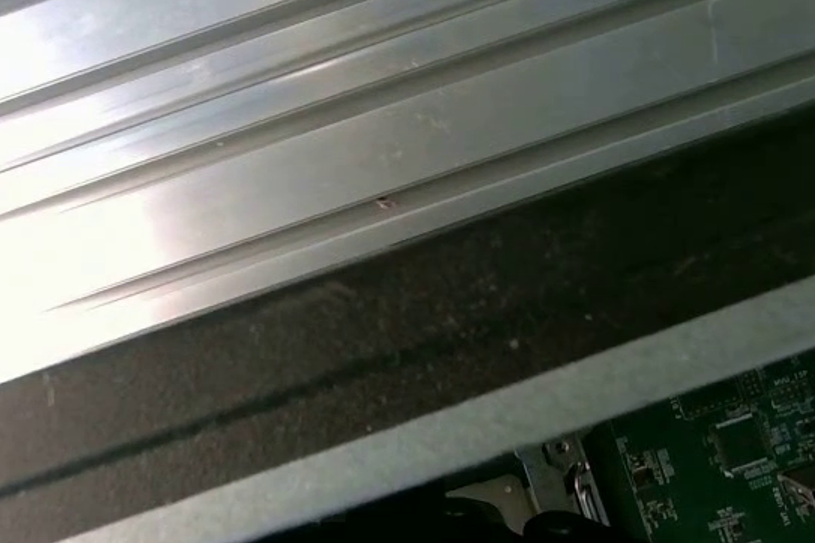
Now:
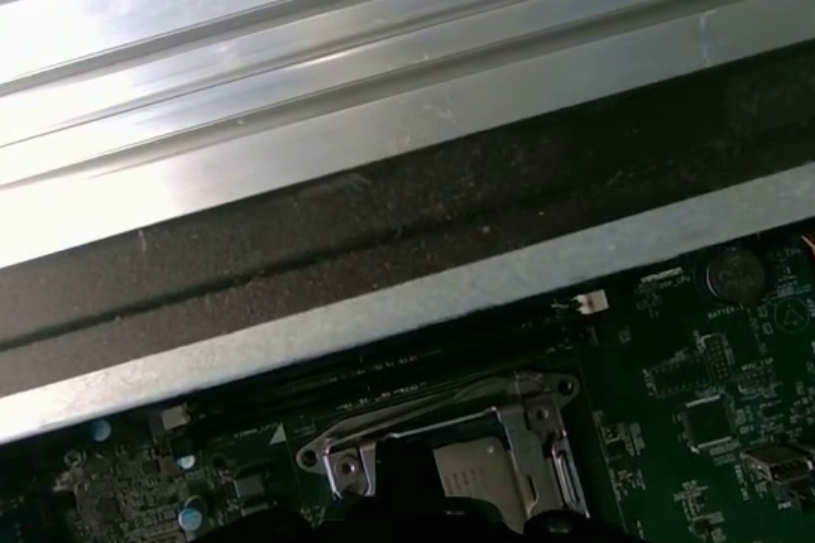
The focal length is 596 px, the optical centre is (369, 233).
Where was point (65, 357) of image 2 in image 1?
out of view
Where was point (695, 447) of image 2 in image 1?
[729, 471]
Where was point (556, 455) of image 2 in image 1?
[579, 489]
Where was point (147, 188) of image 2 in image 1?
[124, 220]
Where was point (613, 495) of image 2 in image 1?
[643, 528]
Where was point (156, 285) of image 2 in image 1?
[72, 447]
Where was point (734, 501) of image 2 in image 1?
[774, 527]
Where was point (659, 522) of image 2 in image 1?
out of view
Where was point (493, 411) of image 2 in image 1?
hidden
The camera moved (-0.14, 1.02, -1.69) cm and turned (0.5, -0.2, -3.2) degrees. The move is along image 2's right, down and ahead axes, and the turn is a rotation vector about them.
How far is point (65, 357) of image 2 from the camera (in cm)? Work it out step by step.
Match in image 1: out of view, so can't triangulate
Depth ~ 6.4 cm
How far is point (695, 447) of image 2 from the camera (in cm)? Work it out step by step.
Match in image 1: (729, 471)
Lens distortion: small
With the camera's turn undone = (729, 471) rotated by (-0.5, 0.2, 3.2) degrees = (719, 497)
Parallax in y = 497 - 447 = 50 px
Pixels from centre = 497 - 233 = 264 px
Depth = (focal length * move down - pixels from centre * move ahead) / parallax = (596 * 1.02 - 264 * (-1.69)) / 50 = (607.92 - (-446.16)) / 50 = 1054.08 / 50 = 21.1 cm
